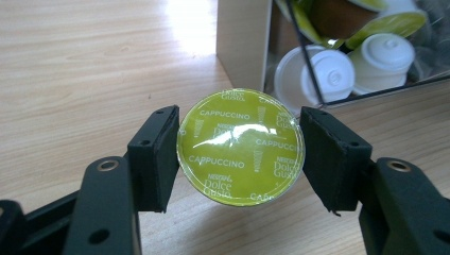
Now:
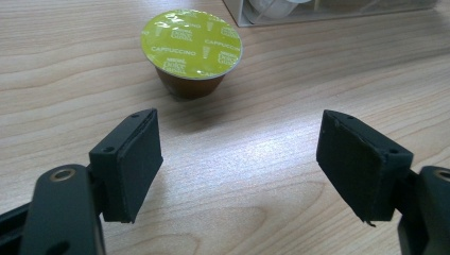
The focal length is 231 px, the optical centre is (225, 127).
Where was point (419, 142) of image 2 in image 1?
out of view
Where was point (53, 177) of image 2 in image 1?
on the gripper
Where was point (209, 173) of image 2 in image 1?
out of view
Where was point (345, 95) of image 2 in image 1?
hidden
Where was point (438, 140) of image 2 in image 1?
out of view
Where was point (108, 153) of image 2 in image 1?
on the gripper
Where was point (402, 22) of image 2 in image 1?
[422, 106]
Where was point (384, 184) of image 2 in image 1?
on the gripper
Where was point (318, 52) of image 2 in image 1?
hidden
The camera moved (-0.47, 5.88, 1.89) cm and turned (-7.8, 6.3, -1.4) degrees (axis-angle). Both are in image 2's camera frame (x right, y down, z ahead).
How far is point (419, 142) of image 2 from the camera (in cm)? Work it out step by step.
Match in image 1: out of view, so can't triangulate
Depth by eye ≈ 16.1 cm
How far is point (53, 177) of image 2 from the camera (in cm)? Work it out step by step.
Match in image 1: it moves with the camera, so can't triangulate
Depth by eye ≈ 6.5 cm
